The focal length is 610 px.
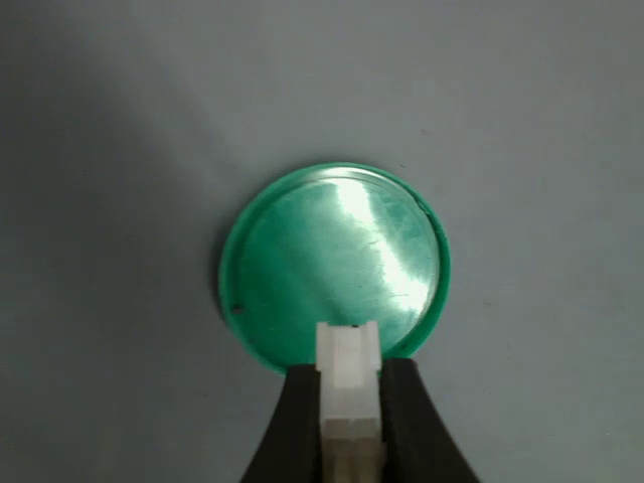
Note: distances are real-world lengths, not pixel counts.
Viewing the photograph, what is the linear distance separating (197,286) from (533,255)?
0.427 feet

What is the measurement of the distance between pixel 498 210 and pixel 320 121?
0.252 feet

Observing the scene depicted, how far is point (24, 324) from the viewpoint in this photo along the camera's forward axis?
0.717ft

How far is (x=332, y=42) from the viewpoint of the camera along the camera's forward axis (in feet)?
0.690

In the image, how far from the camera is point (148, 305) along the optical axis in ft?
0.733

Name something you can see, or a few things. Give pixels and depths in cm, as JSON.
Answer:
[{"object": "green lid", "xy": [332, 264], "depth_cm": 22.7}]

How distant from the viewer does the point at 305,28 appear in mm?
208

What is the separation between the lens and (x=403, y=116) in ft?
0.722

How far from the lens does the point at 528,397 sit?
25.7cm

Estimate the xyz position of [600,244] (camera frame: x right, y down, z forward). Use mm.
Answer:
(110, 1, 244)

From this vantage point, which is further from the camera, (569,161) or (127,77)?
(569,161)

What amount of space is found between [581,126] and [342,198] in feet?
0.309

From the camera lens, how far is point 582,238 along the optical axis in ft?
0.795

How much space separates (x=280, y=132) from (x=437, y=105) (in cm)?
5.7

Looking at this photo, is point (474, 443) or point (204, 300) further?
point (474, 443)

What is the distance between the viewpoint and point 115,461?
0.237m

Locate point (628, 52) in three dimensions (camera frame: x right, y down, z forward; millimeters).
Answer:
(112, -69, 227)
